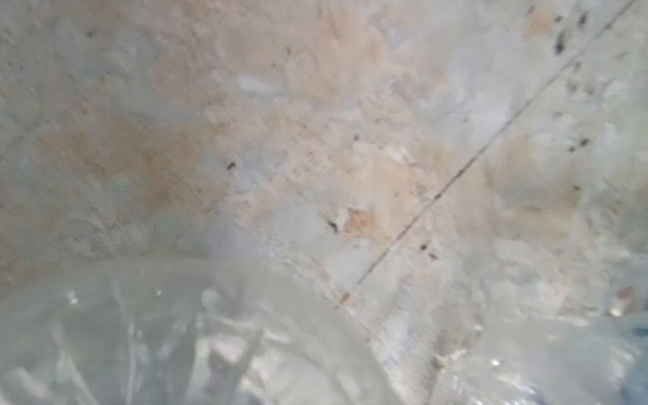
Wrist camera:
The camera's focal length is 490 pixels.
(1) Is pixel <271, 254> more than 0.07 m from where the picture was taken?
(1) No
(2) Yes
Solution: (2) Yes
